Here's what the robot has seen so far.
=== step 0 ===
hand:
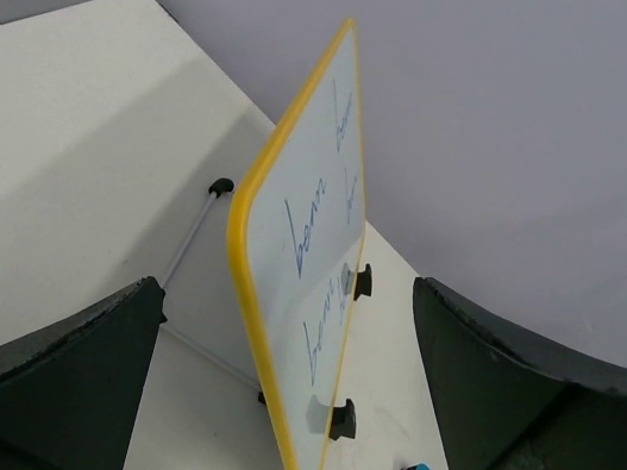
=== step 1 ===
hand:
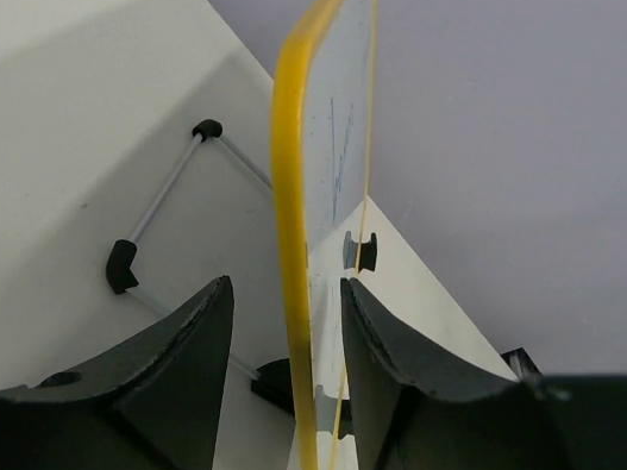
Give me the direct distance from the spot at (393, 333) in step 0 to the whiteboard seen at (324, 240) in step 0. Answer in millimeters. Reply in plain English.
About 230 millimetres apart.
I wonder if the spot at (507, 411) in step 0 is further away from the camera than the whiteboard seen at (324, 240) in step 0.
no
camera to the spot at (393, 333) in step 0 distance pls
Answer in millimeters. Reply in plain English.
It's roughly 478 millimetres from the lens.
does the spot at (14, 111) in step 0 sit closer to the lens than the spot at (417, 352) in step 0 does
yes
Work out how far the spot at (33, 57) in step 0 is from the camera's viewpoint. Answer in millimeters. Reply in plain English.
321 millimetres, roughly.
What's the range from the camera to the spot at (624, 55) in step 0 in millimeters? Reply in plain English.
453 millimetres, roughly.
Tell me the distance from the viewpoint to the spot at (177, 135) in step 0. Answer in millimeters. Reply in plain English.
The depth is 393 millimetres.
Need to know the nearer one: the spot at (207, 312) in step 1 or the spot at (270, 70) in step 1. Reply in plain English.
Going with the spot at (207, 312) in step 1.
